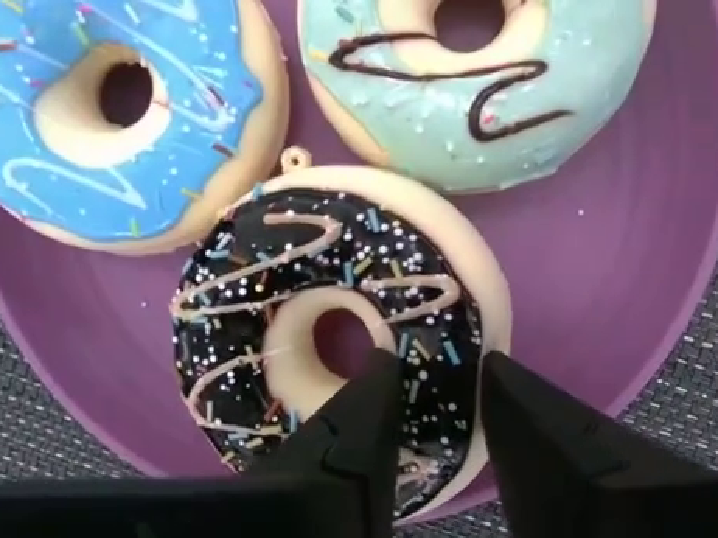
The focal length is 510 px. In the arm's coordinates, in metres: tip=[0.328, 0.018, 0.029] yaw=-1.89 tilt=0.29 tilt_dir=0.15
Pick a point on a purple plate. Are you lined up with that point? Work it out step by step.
Purple plate: at (605, 234)
Spot straight below the gripper: (443, 369)
Offset right in the picture ≈ 0.042 m
Offset up in the picture ≈ 0.030 m
Picture right, in the arm's axes = (cos(yaw), sin(yaw)) = (cos(-1.89), sin(-1.89)) = (-0.314, -0.949)
Picture up, in the arm's axes = (-sin(yaw), cos(yaw)) = (0.949, -0.314)
Move = offset right × picture right + offset up × picture up = 0.042 × (-0.314, -0.949) + 0.030 × (0.949, -0.314) = (0.015, -0.049) m
Goal = tip + move = (0.328, 0.018) + (0.015, -0.049) = (0.343, -0.031) m
Length of the move = √(0.015² + (-0.049)²) = 0.051 m
Lined up (within 0.02 m)? 0.051 ≥ 0.02, so no
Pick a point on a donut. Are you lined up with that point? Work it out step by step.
Donut: at (118, 98)
Spot straight below the gripper: (443, 369)
Offset right in the picture ≈ -0.088 m
Offset up in the picture ≈ 0.065 m
Picture right, in the arm's axes = (cos(yaw), sin(yaw)) = (cos(-1.89), sin(-1.89)) = (-0.314, -0.949)
Picture up, in the arm's axes = (-sin(yaw), cos(yaw)) = (0.949, -0.314)
Move = offset right × picture right + offset up × picture up = -0.088 × (-0.314, -0.949) + 0.065 × (0.949, -0.314) = (0.089, 0.063) m
Goal = tip + move = (0.328, 0.018) + (0.089, 0.063) = (0.417, 0.081) m
Length of the move = √(0.089² + 0.063²) = 0.109 m
Lined up (within 0.02 m)? 0.109 ≥ 0.02, so no
